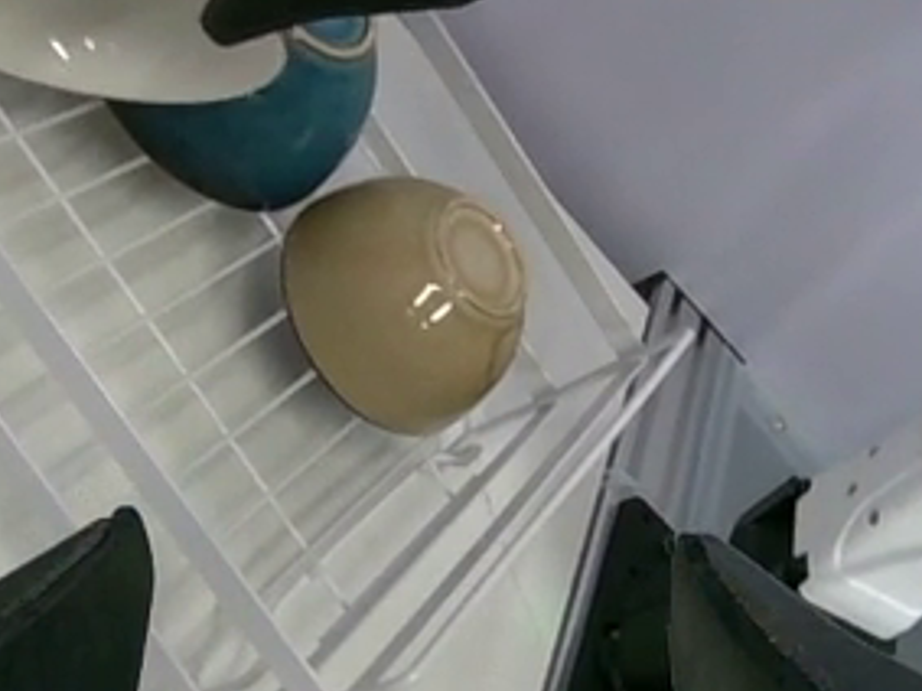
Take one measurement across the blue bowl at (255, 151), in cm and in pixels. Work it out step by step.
Actual size ~ 8.7 cm
Opposite edges: (165, 168), (374, 84)
Size in the image = sqrt((374 - 165)**2 + (168 - 84)**2) = 225 px
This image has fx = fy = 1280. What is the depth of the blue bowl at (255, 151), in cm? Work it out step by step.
Depth = focal length * actual size / size in the image = 1280 * 8.7 / 225 = 49.5 cm
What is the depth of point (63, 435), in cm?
46.7
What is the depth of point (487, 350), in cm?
51.3
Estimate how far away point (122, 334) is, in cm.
49.7
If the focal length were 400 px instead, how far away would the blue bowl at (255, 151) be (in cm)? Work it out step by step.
Depth = focal length * actual size / size in the image = 400 * 8.7 / 225 = 15.5 cm
